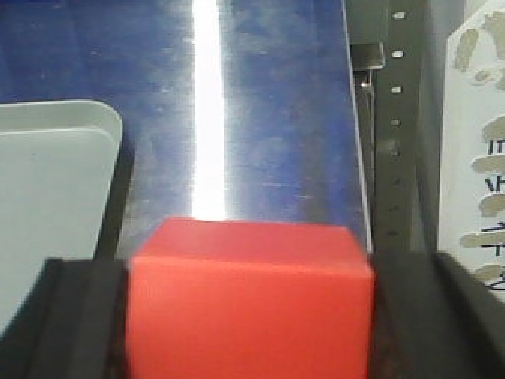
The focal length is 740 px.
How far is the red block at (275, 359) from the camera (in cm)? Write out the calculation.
Real span ≈ 3.2 cm
Edges: (127, 352), (366, 364)
Span in pixels = sqrt((366 - 127)^2 + (364 - 352)^2) = 239 px
Depth = focal length * real span / span in pixels = 740 * 3.2 / 239 = 9.9 cm
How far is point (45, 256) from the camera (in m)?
0.396
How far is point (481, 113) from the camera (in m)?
0.911
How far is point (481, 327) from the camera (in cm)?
9.2
